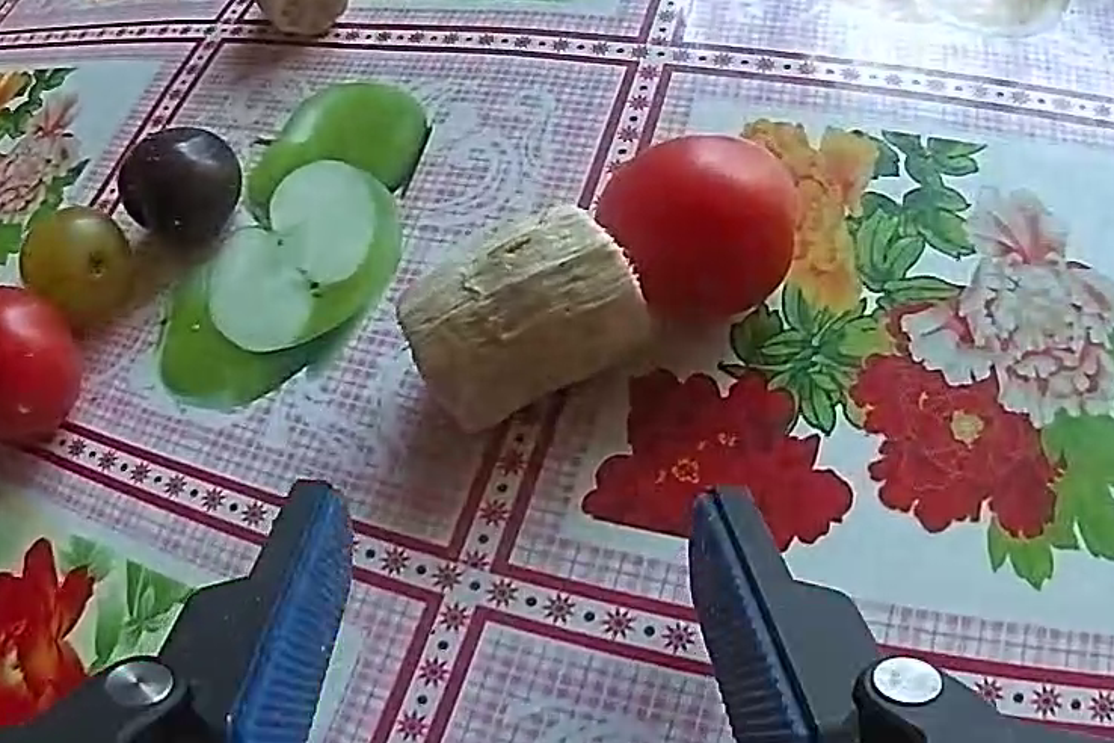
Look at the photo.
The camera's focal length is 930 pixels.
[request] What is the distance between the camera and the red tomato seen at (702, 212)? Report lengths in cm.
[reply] The camera is 14.4 cm from the red tomato seen at (702, 212).
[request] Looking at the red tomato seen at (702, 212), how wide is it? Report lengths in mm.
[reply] 29 mm, roughly.
